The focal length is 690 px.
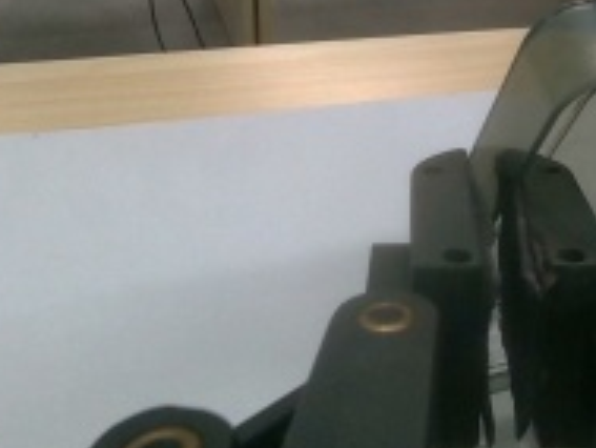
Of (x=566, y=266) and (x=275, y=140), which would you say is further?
(x=275, y=140)

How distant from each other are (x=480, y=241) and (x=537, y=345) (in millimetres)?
15

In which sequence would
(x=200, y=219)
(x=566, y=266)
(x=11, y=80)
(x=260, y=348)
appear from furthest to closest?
(x=11, y=80) → (x=200, y=219) → (x=260, y=348) → (x=566, y=266)

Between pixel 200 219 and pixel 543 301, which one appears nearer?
pixel 543 301

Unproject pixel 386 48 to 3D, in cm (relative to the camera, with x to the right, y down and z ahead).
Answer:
(5.7, -11.3, 43.3)

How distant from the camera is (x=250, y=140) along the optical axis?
32.6cm

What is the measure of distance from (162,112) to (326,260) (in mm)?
155

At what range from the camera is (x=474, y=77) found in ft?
1.347

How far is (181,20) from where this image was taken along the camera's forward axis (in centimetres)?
168.8

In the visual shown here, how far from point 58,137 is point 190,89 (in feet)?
0.298

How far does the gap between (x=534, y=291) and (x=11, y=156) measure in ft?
0.926

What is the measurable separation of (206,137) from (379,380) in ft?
0.895

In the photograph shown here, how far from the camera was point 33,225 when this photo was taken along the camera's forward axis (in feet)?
0.935

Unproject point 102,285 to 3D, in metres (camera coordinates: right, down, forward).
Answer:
(-0.068, 0.021, 0.263)

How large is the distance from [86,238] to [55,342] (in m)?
0.048

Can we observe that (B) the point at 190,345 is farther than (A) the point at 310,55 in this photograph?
No

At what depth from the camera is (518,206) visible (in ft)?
0.296

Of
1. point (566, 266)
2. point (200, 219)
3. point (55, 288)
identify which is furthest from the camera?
point (200, 219)

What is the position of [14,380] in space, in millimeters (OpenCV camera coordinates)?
(-86, 48, 235)

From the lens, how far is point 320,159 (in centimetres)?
31.6

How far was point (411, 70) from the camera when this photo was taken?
16.34 inches

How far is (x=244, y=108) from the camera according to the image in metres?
0.382

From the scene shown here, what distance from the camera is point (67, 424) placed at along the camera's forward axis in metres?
0.223
